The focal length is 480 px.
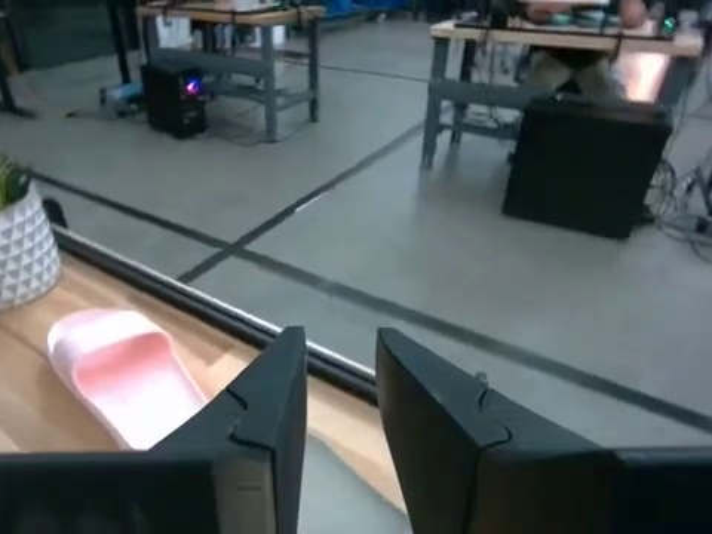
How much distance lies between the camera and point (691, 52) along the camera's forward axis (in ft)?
7.613

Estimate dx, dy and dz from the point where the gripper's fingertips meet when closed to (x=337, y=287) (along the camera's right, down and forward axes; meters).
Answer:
(-0.085, 0.067, 1.972)

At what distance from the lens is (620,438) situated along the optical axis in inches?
60.40

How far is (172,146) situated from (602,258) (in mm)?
2804

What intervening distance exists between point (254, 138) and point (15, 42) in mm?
2646

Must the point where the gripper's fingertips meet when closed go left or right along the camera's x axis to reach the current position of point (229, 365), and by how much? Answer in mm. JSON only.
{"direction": "left", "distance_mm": 133}

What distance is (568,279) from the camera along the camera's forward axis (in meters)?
2.233

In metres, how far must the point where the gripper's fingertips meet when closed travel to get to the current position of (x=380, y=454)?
0.344

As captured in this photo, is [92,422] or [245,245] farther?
[245,245]

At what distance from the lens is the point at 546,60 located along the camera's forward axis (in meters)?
3.065

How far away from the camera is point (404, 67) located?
5116mm

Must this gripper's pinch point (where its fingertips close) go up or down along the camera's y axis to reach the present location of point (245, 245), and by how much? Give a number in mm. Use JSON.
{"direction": "up", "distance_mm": 124}

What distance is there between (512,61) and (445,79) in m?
0.663

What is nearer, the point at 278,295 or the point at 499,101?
the point at 278,295

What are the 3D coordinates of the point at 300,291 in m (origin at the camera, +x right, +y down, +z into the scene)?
(-0.241, 0.103, 2.046)

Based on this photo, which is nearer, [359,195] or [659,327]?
[659,327]

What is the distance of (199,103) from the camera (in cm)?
352.5

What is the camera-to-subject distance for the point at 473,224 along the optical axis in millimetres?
2605

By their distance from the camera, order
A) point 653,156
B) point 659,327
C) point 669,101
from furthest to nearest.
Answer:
1. point 669,101
2. point 653,156
3. point 659,327

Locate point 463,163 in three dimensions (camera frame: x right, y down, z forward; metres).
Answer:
(0.694, -0.679, 3.258)

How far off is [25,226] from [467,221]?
2.311m

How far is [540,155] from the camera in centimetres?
246.7

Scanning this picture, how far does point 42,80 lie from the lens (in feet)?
15.225

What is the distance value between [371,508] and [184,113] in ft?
11.819

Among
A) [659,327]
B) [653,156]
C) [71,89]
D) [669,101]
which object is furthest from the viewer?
[71,89]

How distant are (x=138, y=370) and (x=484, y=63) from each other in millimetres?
2980

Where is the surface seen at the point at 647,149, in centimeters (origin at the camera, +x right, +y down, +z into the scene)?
(128.1, -52.4, 226.6)
